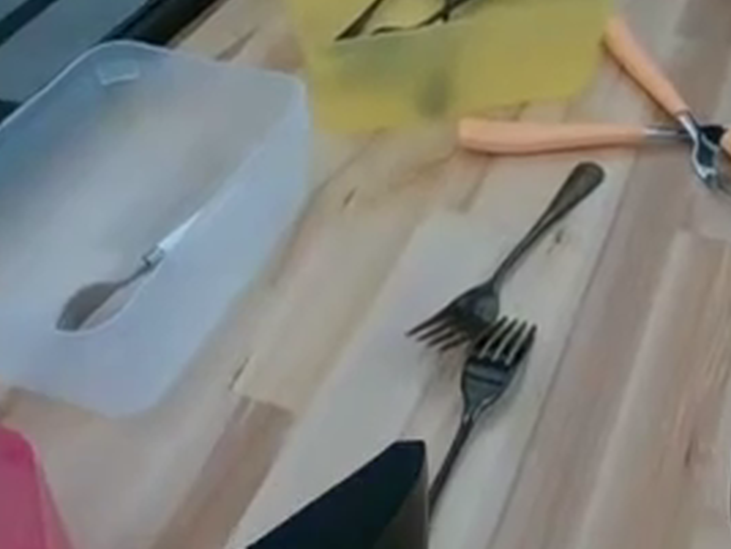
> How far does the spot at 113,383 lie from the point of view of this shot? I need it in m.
About 0.388 m.
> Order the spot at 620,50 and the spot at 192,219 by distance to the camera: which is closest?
The spot at 192,219.
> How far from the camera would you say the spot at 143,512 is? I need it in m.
About 0.371 m.
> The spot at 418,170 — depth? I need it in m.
About 0.510 m.
